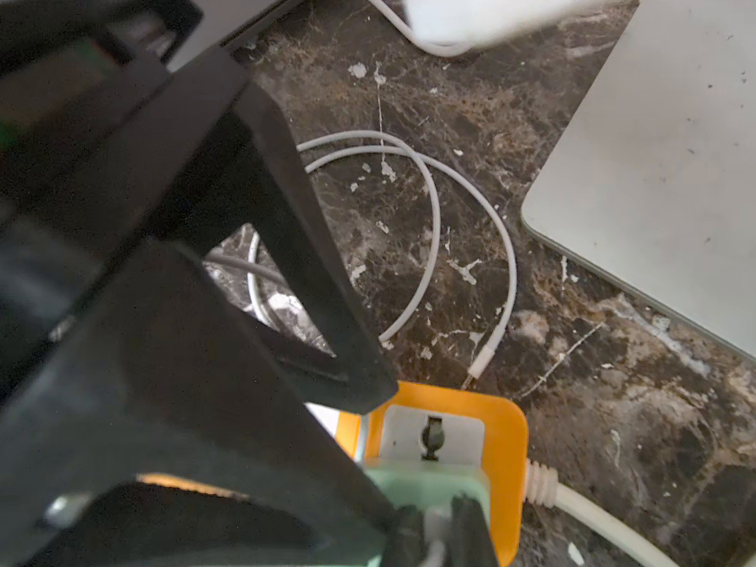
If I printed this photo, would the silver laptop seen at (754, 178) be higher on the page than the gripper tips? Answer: yes
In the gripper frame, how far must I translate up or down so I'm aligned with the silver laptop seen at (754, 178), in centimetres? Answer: 3.4 cm up
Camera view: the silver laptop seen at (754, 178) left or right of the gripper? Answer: right
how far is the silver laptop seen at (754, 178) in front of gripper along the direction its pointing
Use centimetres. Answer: 11.6 cm
